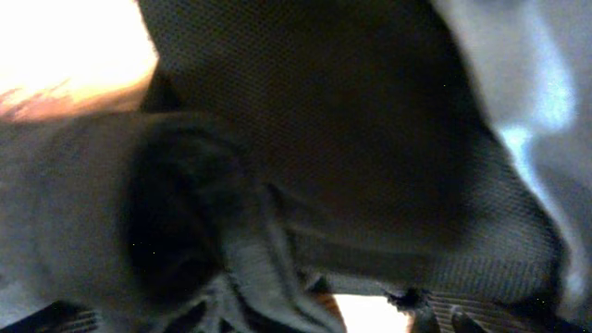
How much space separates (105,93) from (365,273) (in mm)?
81

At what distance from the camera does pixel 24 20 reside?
0.067 meters

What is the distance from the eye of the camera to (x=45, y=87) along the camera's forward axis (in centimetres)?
7.4

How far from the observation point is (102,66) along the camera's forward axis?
72mm

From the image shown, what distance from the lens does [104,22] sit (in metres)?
0.067

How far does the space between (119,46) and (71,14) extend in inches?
0.45

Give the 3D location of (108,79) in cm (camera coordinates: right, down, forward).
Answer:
(-4.5, -2.1, 7.3)

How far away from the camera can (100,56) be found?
2.79 inches

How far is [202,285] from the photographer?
0.068 meters

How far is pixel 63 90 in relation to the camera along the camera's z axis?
2.92 inches

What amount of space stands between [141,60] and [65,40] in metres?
0.018

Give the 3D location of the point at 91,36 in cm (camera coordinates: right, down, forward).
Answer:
(-4.7, -3.0, 6.9)

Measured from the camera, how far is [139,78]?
72 millimetres

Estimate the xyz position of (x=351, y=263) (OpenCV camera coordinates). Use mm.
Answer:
(16, 26, 80)

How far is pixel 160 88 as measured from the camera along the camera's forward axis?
7.1 cm
